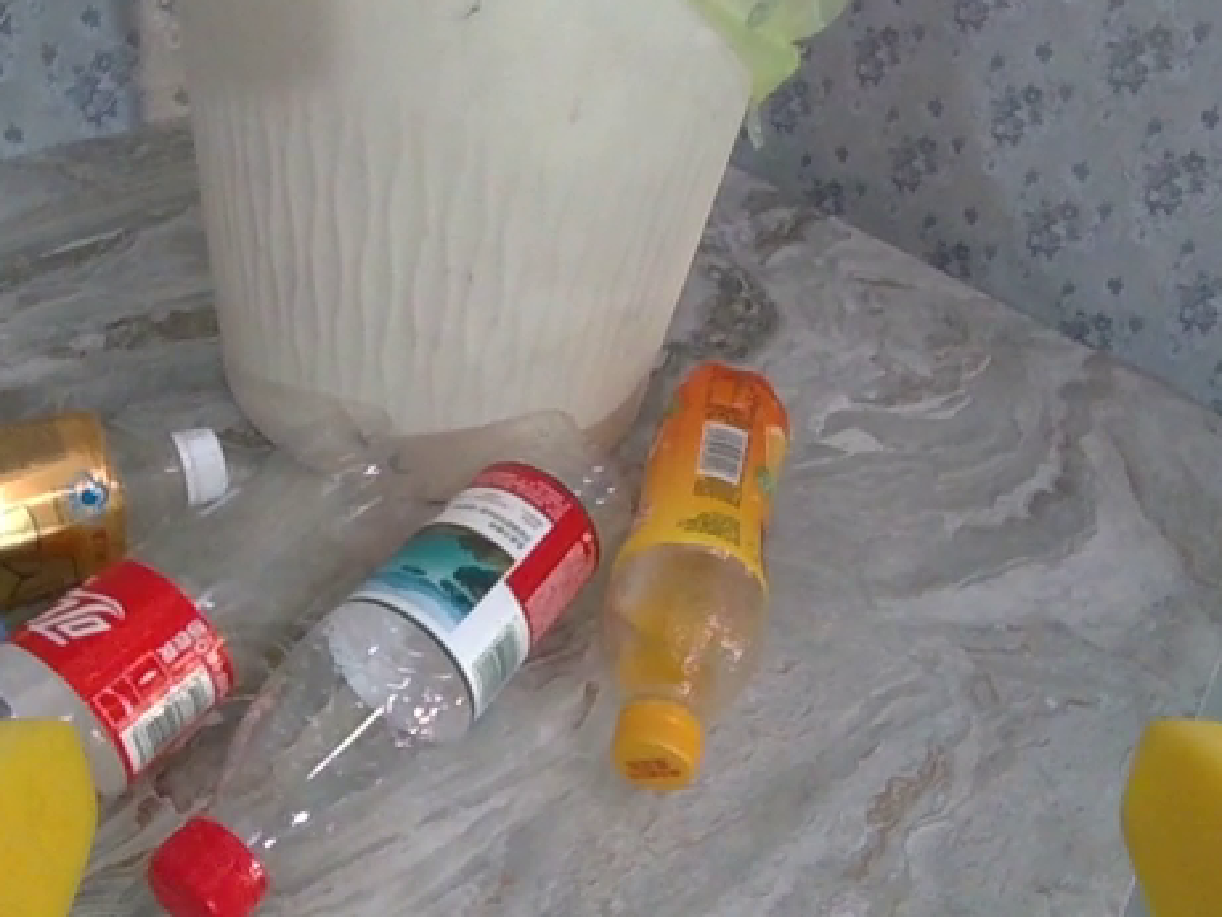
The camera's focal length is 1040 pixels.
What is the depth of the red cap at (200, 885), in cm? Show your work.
Physical size ≈ 2.8 cm
Opposite edges: (172, 914), (243, 843)
Apparent size = √((243 − 172)² + (914 − 843)²) = 100 px
Distance = focal length × physical size / apparent size = 1040 × 2.8 / 100 = 29.1 cm
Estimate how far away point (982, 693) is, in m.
0.447
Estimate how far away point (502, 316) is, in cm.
40.7
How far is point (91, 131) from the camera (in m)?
0.677
